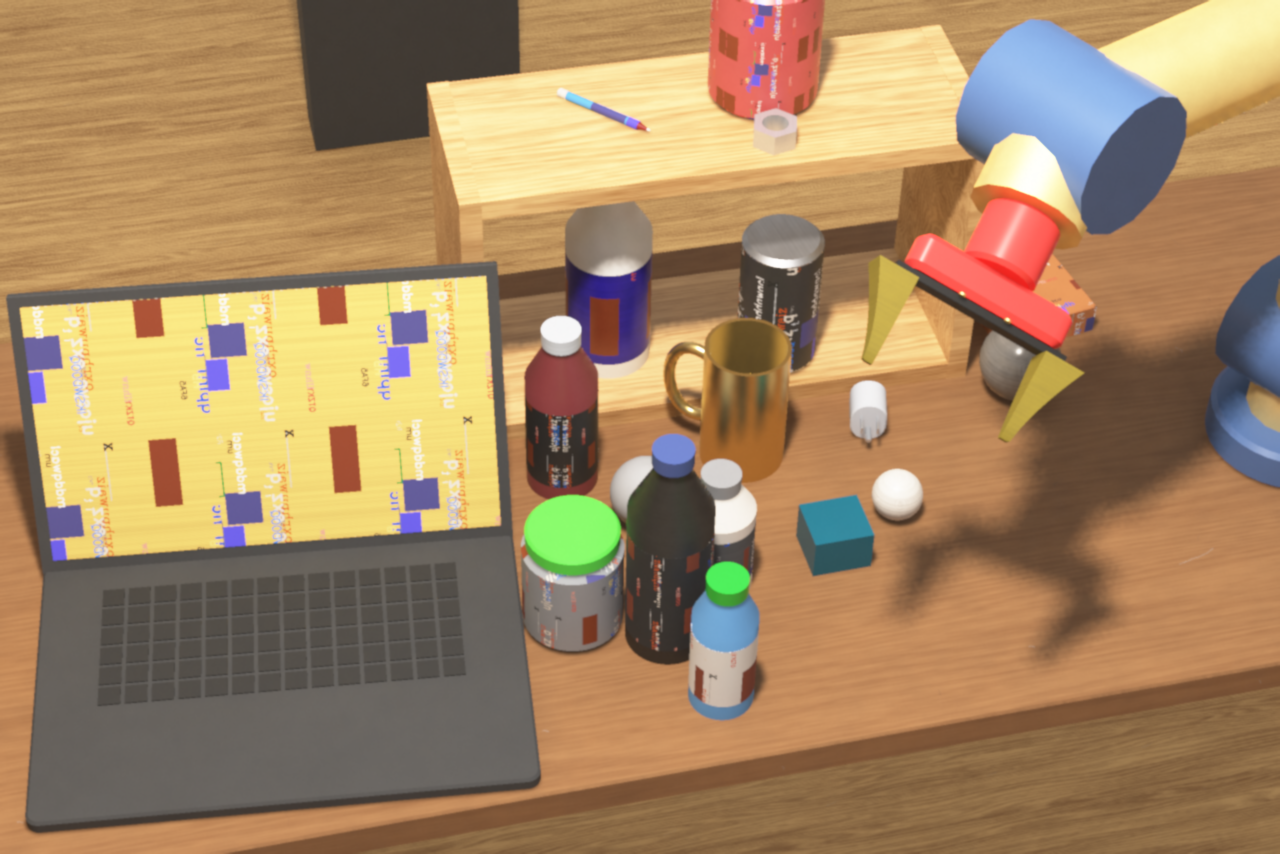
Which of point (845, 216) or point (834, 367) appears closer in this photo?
point (834, 367)

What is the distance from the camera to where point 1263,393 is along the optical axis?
6.164 ft

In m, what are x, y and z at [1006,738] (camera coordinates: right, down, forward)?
(0.430, 0.366, 2.789)

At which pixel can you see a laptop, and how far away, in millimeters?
(271, 546), 1802 millimeters

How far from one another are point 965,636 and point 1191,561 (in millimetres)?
199

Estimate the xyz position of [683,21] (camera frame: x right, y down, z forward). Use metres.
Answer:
(0.070, -0.656, 3.842)

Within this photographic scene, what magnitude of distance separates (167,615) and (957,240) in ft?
2.24

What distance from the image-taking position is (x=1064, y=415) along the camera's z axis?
6.386 ft

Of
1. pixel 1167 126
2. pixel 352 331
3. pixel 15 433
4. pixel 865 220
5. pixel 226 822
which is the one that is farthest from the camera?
pixel 865 220

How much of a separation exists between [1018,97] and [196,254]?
2.08 meters

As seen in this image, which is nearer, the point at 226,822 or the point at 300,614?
the point at 226,822

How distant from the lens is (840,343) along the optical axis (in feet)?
6.50

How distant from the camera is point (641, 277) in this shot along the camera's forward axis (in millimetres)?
1886

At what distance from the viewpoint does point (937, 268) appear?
1.50m

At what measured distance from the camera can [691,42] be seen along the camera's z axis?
3800mm

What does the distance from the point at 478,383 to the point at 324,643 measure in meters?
0.22

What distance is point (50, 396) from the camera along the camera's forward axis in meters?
1.74

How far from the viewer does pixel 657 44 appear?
3794 millimetres
